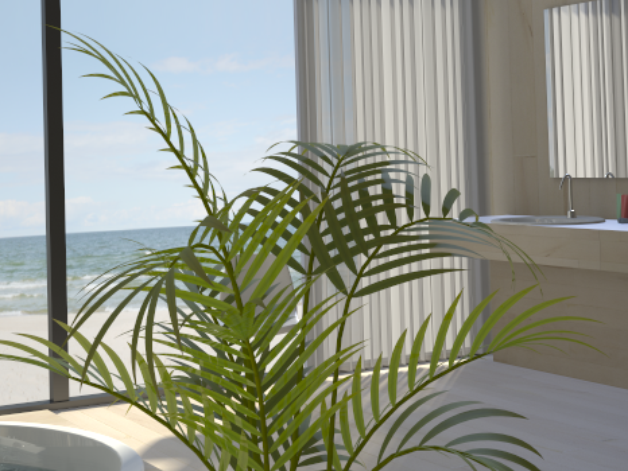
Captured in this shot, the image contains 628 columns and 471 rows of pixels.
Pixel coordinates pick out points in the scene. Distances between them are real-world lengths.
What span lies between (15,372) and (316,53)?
35.4ft

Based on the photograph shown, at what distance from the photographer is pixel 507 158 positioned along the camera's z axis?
654cm

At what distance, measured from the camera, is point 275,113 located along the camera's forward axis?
649 inches

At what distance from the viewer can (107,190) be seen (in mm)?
15935

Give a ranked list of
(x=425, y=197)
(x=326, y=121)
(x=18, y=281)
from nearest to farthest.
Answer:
(x=425, y=197), (x=326, y=121), (x=18, y=281)

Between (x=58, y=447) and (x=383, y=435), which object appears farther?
(x=383, y=435)

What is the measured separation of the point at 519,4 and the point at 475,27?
0.93ft

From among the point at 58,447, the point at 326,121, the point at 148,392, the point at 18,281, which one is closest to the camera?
the point at 148,392

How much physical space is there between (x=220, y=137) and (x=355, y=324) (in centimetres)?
1040

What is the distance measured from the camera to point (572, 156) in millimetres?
6089

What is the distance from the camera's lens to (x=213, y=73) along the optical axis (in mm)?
16243

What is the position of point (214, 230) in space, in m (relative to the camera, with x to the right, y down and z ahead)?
(-0.13, -0.01, 1.53)

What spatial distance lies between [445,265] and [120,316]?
10.2m

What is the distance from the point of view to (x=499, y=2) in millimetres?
6494

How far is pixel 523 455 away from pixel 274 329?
3.20 metres

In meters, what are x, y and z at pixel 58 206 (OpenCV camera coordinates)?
(-1.17, -0.13, 5.42)

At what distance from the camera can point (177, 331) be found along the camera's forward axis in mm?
1231

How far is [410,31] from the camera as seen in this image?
6.28m

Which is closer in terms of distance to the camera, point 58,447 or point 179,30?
point 58,447

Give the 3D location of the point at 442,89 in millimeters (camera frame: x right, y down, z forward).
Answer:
(688, -785, 6404)

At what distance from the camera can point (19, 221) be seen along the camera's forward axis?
612 inches

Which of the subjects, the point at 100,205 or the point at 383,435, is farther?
the point at 100,205

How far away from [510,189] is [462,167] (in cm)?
28
